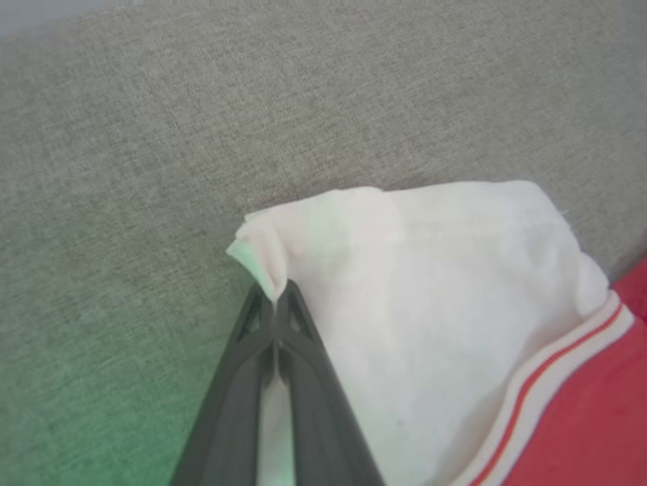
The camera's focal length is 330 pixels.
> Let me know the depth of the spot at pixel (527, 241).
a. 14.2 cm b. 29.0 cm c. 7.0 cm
a
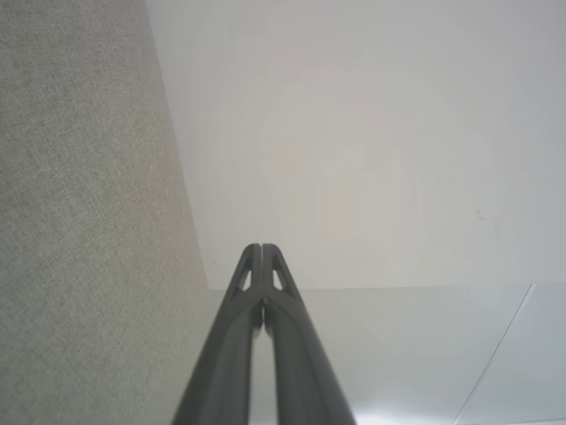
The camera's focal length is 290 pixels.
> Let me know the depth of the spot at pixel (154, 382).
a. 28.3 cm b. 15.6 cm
a
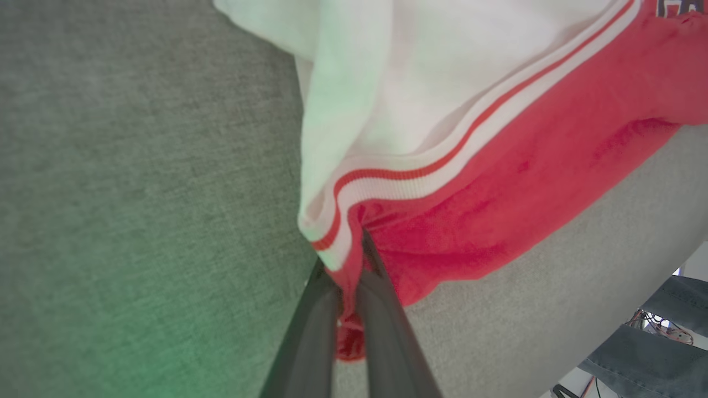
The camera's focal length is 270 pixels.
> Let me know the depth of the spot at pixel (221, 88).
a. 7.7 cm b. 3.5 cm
a
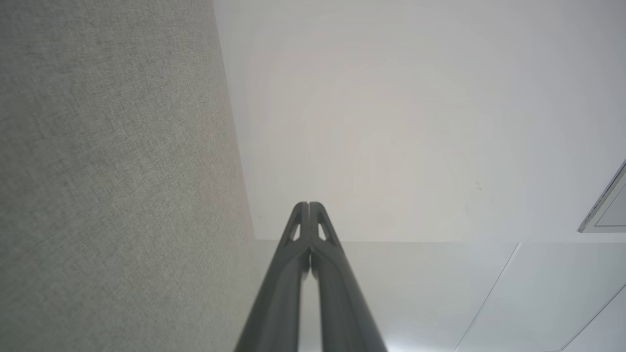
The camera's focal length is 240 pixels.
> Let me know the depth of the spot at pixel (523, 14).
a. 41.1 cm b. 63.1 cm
a
